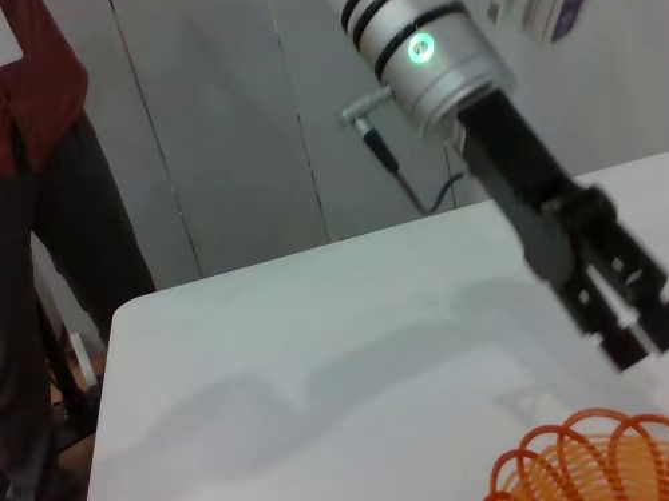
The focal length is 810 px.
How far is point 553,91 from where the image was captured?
1367 mm

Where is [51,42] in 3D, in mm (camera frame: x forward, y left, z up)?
(1255, 436, 322)

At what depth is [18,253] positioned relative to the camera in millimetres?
1305

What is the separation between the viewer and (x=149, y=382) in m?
0.631

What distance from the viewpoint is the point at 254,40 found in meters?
1.899

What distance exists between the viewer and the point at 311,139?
2047mm

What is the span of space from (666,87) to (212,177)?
4.221 ft

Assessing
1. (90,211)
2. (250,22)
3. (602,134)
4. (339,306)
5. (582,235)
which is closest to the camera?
(582,235)

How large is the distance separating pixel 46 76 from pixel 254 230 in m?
0.936

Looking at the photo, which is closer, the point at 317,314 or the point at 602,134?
the point at 317,314

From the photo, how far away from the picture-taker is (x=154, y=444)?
0.558 metres

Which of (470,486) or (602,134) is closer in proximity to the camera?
(470,486)

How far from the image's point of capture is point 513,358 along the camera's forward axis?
1.882 ft

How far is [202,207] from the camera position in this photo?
207.6 cm

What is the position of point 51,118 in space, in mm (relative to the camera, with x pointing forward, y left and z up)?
(1267, 440, 206)

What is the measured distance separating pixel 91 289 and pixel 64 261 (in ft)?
0.231

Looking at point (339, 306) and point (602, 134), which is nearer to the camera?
point (339, 306)

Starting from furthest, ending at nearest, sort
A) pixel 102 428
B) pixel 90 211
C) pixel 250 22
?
1. pixel 250 22
2. pixel 90 211
3. pixel 102 428

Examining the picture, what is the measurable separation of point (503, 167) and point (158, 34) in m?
1.585

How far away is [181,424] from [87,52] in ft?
4.880

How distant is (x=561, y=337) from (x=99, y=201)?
101.8 centimetres

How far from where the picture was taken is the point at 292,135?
2026mm

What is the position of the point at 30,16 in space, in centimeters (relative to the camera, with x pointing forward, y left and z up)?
(120.2, 44.9, 34.6)
